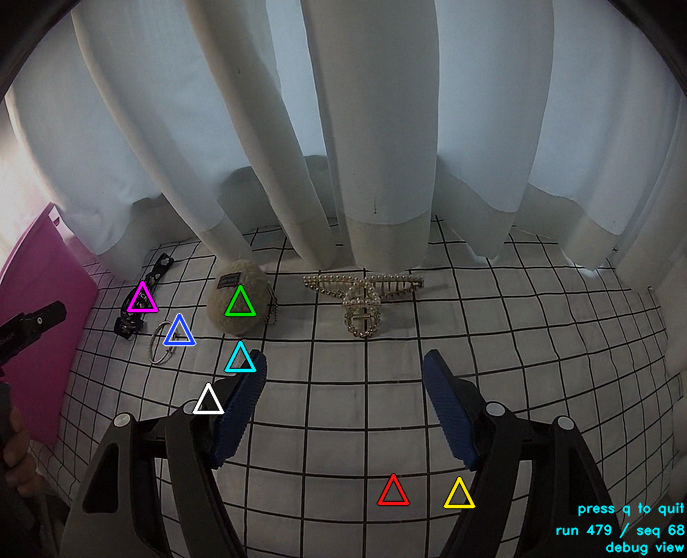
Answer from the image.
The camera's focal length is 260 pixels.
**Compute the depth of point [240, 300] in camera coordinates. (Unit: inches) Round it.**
~9 inches

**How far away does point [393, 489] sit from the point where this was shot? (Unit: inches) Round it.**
~6 inches

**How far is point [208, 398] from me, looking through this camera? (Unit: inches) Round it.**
~3 inches

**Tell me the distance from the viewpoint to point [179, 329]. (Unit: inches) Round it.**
~10 inches

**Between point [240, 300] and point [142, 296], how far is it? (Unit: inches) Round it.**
~7 inches

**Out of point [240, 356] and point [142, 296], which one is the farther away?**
Point [142, 296]

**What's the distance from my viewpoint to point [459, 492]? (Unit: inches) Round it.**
~6 inches

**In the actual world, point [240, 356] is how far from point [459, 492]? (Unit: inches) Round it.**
~9 inches

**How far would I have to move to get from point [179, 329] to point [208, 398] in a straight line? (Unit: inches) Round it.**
~9 inches

